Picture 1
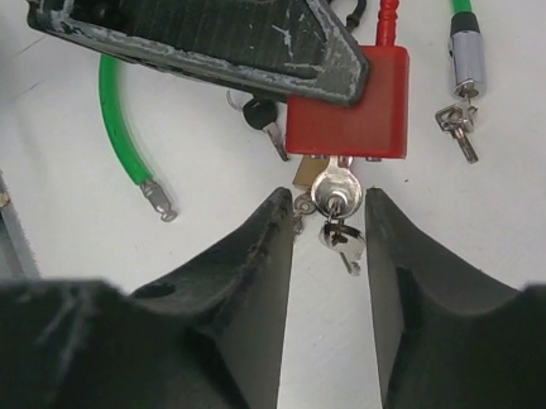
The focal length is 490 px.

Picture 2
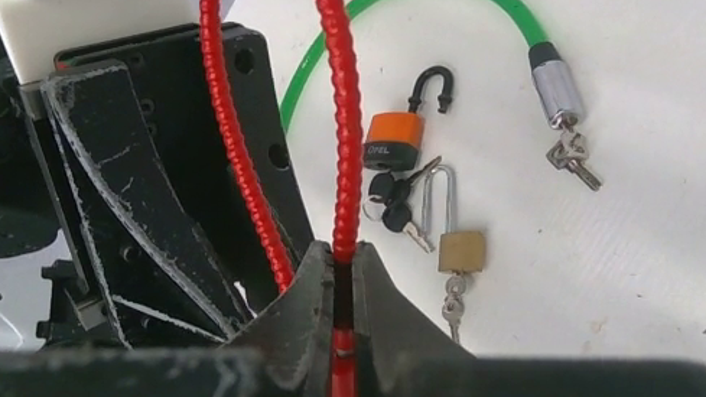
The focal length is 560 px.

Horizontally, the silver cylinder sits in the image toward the right.
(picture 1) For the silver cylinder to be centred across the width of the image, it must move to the left.
